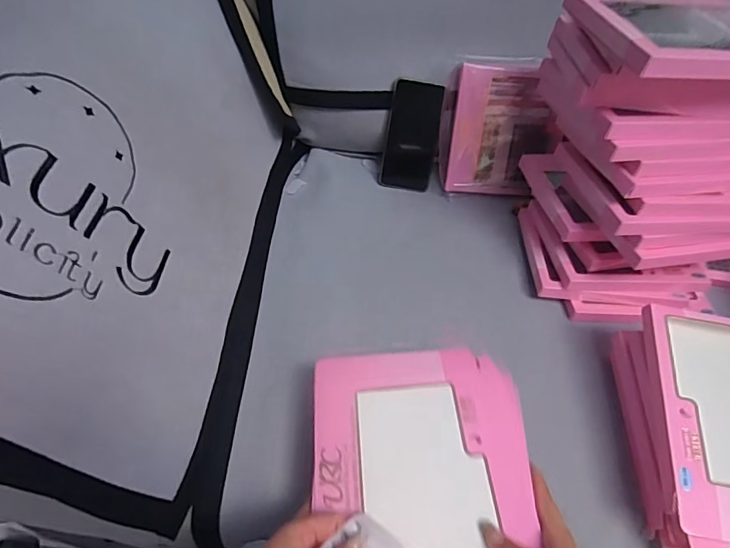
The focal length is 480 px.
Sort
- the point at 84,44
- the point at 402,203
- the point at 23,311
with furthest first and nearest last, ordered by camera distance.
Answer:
1. the point at 402,203
2. the point at 84,44
3. the point at 23,311

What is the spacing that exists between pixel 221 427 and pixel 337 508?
154mm

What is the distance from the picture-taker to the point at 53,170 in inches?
14.79

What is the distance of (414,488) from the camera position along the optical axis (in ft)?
1.331

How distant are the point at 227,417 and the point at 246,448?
3.6 cm

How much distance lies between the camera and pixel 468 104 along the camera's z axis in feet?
2.267

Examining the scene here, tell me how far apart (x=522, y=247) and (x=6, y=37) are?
60.3 cm

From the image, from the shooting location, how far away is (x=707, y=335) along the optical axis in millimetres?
536

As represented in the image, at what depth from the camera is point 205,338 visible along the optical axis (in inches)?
19.13

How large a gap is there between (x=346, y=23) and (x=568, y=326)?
0.491 meters

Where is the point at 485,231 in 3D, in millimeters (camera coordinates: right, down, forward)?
(174, -61, 695)

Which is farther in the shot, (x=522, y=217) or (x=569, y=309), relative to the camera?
(x=522, y=217)

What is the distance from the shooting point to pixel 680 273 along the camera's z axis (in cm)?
60.4

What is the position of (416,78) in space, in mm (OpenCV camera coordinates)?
(73, -277, 683)

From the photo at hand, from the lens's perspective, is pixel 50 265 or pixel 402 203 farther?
pixel 402 203

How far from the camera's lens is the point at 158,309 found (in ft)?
1.443

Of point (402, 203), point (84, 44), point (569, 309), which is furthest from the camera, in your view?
point (402, 203)

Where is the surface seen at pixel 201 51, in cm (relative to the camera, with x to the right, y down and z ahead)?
(-19.2, -26.0, 56.4)

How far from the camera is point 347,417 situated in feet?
1.456

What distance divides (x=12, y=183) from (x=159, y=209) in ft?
0.410

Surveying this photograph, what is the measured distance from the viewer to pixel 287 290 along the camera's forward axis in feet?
2.056

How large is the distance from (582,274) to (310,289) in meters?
0.340

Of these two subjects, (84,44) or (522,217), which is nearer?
(84,44)
